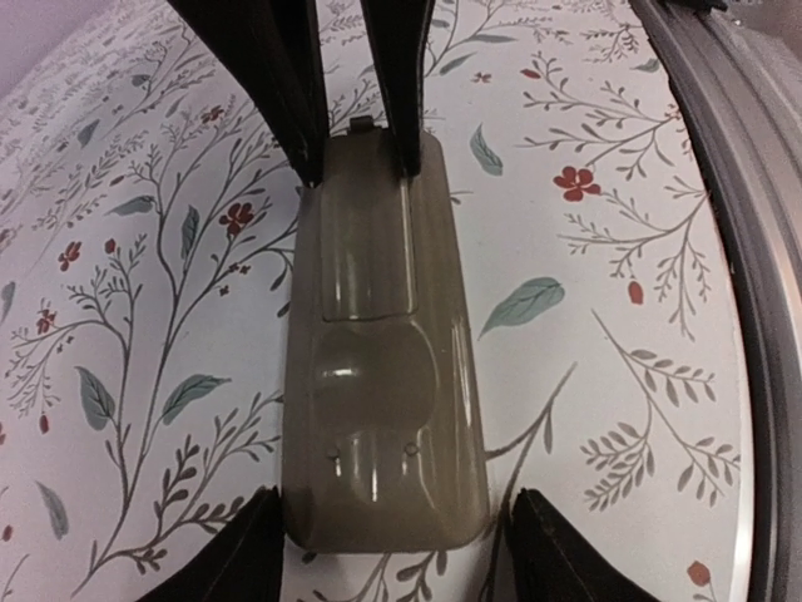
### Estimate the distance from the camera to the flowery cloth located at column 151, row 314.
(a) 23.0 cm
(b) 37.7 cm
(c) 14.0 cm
c

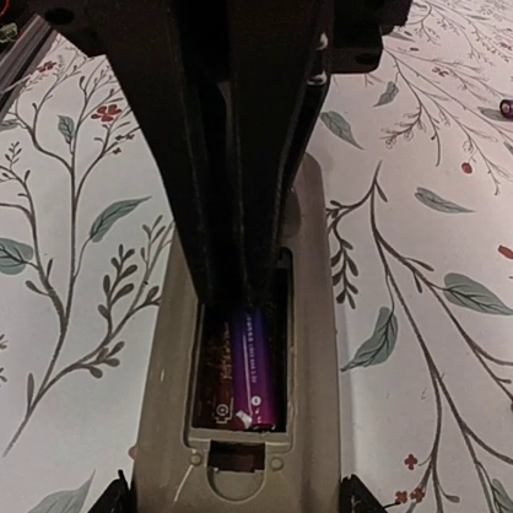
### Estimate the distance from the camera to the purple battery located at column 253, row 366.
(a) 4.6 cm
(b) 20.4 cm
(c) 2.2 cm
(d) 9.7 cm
d

